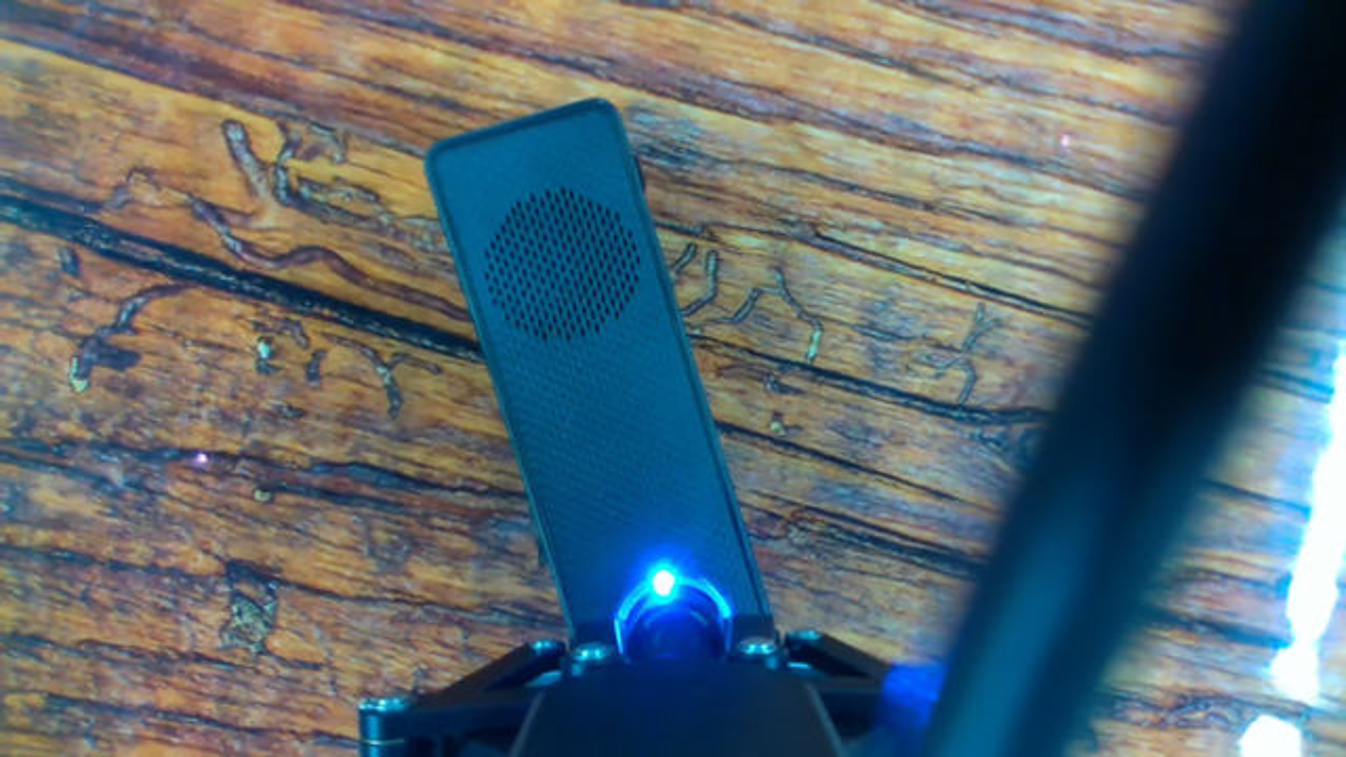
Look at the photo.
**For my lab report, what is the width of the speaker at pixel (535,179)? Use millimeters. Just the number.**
56

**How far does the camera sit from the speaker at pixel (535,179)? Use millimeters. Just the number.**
266

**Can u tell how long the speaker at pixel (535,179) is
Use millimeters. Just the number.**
134

